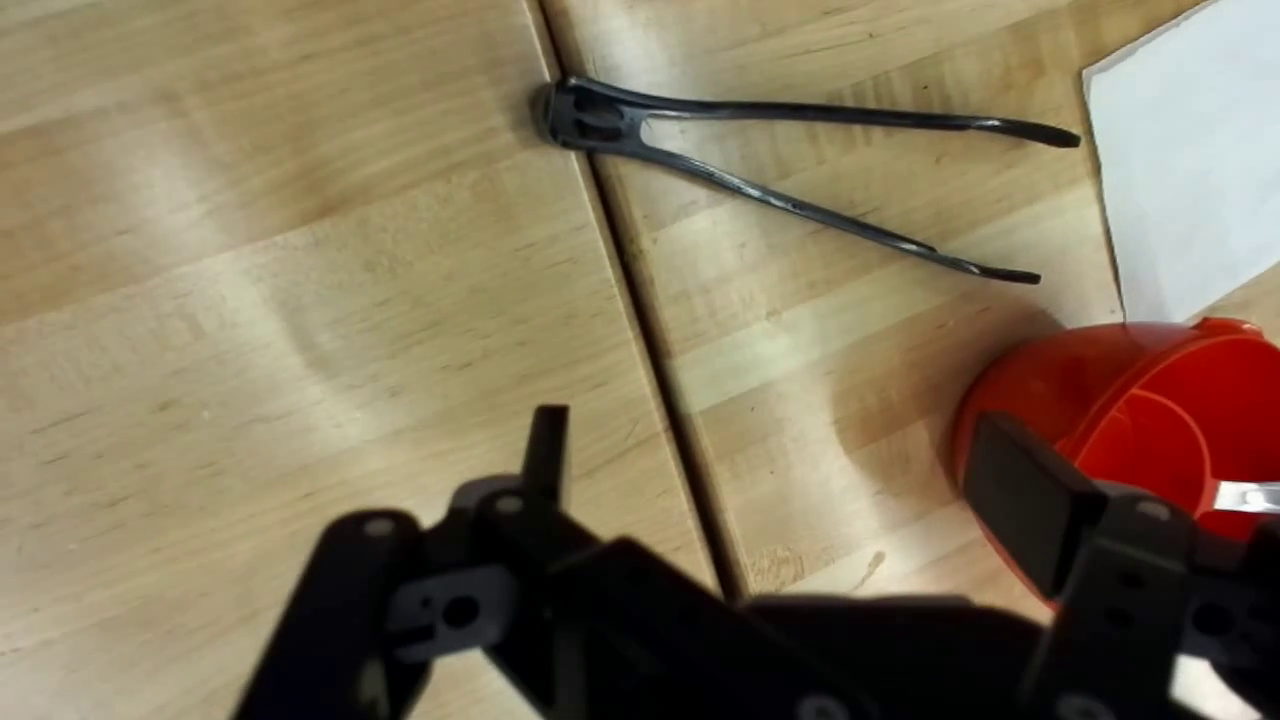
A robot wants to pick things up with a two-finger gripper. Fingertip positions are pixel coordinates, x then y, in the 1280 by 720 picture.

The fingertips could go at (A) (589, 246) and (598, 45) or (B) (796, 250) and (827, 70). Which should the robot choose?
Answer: B

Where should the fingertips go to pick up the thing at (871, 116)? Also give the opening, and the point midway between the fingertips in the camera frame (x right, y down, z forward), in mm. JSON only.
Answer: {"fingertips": [[813, 254], [836, 75]], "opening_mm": 69, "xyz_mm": [73, -77, 292]}

